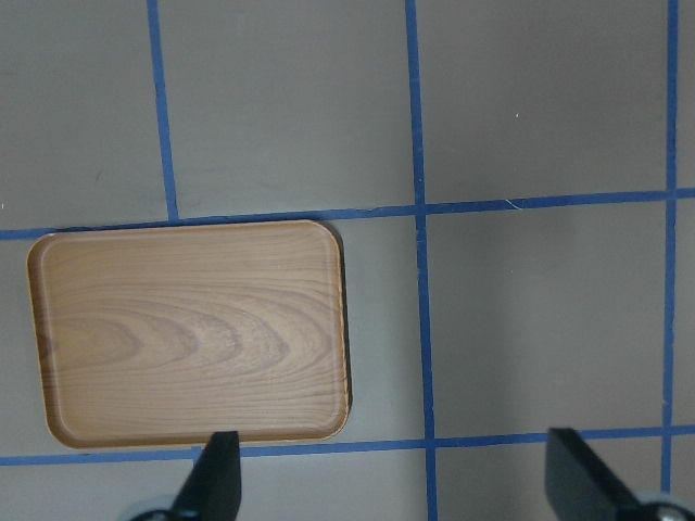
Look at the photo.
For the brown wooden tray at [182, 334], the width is 12 inches.
